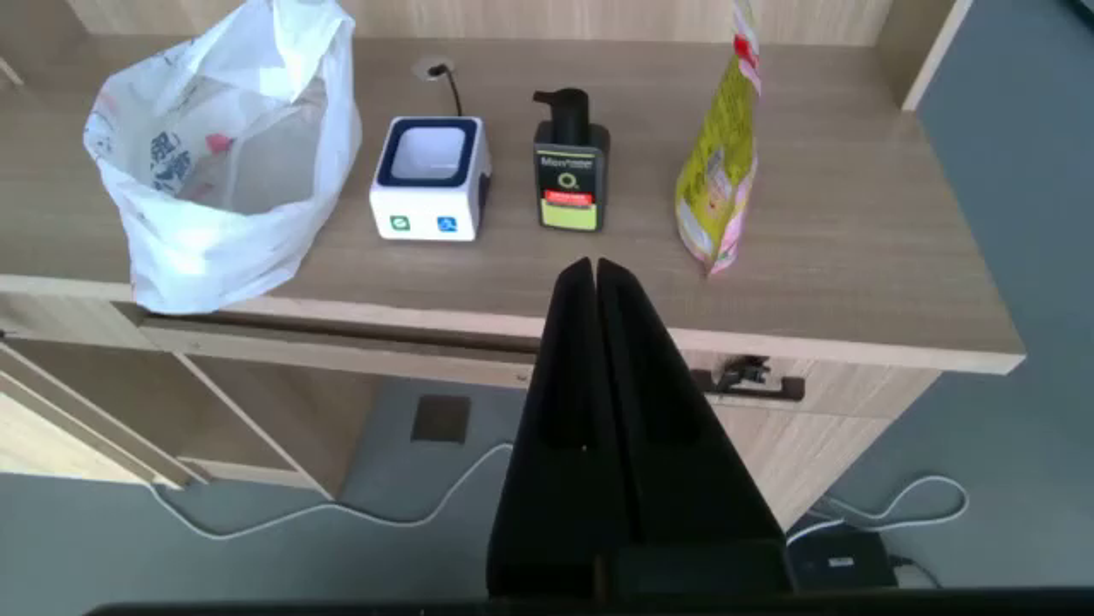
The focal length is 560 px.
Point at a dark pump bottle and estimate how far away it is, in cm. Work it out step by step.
Pixel: (571, 144)
Edge pixels: (534, 159), (605, 159)
Apparent size = 605 - 534 = 71 px
Real size ~ 6.2 cm
Depth = focal length * real size / apparent size = 560 * 6.2 / 71 = 48.9 cm
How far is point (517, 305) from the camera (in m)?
0.493
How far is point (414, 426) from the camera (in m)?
1.101
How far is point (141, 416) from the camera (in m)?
0.985
